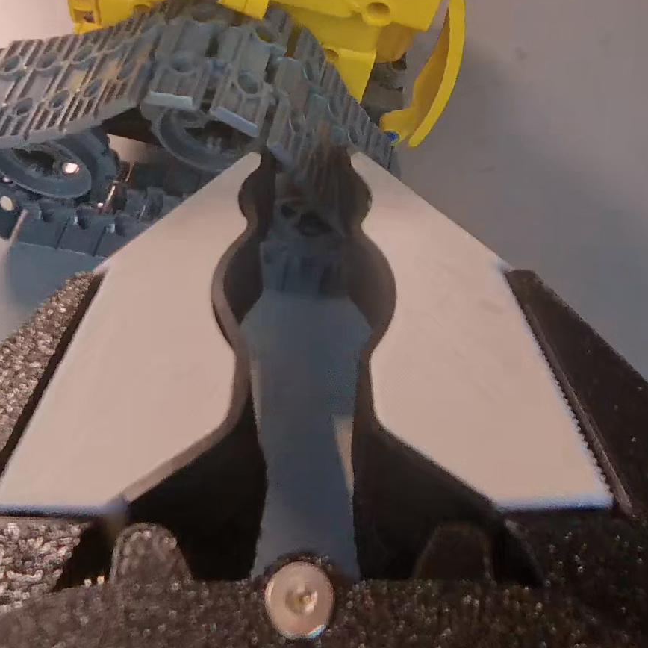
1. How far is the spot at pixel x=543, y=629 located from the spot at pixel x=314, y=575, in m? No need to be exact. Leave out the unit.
0.02
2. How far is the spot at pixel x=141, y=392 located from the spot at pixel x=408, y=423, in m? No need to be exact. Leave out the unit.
0.03
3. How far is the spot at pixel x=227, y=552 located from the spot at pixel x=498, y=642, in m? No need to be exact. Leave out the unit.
0.12
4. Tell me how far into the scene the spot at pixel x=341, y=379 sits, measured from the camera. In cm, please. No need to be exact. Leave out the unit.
18
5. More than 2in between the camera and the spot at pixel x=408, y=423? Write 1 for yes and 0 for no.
1
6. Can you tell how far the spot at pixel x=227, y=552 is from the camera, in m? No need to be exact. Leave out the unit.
0.16
